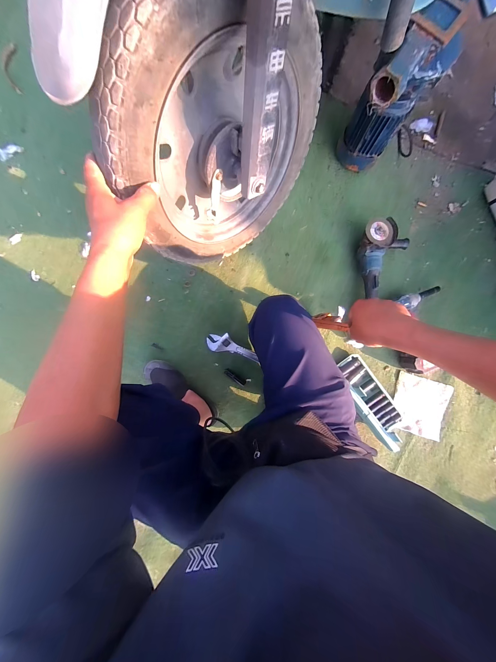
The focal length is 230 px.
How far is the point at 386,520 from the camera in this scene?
21.1 centimetres

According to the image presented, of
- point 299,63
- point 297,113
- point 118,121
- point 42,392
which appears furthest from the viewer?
point 297,113

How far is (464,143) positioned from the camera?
815 millimetres

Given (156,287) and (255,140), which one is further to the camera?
(156,287)

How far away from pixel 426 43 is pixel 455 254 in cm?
60.4

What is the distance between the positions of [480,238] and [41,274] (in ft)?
4.955

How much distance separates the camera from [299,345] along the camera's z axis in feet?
1.687

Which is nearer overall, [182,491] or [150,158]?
[150,158]

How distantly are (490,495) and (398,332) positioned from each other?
0.972 meters

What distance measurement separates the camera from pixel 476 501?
812 mm

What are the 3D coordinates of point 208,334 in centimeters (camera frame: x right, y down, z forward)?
(-12.9, 1.3, 75.0)

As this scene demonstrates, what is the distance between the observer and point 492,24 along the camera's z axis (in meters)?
0.807

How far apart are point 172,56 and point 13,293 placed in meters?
0.870

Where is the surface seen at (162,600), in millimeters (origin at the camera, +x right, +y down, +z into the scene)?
(-64, 203, 173)

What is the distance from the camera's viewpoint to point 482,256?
0.807 m

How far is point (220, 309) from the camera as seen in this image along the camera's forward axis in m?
0.760

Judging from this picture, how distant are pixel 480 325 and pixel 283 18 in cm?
101.7

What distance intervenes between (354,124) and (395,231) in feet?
1.077

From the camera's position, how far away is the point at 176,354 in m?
0.754

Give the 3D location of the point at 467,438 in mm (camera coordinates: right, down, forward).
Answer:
(778, 382, 813)

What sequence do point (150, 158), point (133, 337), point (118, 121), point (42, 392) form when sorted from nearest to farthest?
point (42, 392), point (118, 121), point (150, 158), point (133, 337)

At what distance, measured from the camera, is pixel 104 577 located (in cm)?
17.6

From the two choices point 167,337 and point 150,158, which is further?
point 167,337
